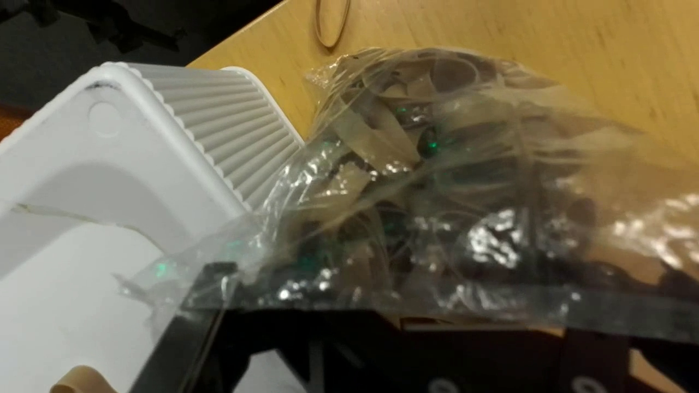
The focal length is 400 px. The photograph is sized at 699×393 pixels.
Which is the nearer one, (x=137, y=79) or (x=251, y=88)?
(x=137, y=79)

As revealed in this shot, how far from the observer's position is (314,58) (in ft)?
0.979

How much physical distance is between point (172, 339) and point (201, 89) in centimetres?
14.5

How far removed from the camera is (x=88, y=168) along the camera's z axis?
0.157 meters

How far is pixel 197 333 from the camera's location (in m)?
0.087

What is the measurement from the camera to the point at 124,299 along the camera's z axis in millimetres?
175

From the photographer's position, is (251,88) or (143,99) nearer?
(143,99)

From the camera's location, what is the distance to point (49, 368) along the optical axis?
0.186m

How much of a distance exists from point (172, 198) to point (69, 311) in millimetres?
77

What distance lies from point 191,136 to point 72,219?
6.2cm

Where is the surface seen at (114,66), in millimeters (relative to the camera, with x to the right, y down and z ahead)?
(-88, -49, 150)

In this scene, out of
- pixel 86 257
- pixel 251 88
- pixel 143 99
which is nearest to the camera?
pixel 143 99

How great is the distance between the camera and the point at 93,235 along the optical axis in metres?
0.168

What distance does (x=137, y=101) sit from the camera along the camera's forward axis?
14.9cm

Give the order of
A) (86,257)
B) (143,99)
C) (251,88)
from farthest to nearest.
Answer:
(251,88), (86,257), (143,99)

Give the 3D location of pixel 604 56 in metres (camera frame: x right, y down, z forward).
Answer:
(0.186, -0.102, 0.292)

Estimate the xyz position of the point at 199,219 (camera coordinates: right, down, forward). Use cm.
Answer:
(-6.0, 0.9, 15.9)

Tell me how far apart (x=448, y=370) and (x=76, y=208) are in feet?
0.523

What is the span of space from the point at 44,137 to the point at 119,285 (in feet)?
0.217

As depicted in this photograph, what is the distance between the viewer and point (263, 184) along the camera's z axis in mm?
185

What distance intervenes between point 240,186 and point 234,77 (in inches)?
5.07

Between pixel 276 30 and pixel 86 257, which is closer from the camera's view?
pixel 86 257

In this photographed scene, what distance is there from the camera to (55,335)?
0.181m
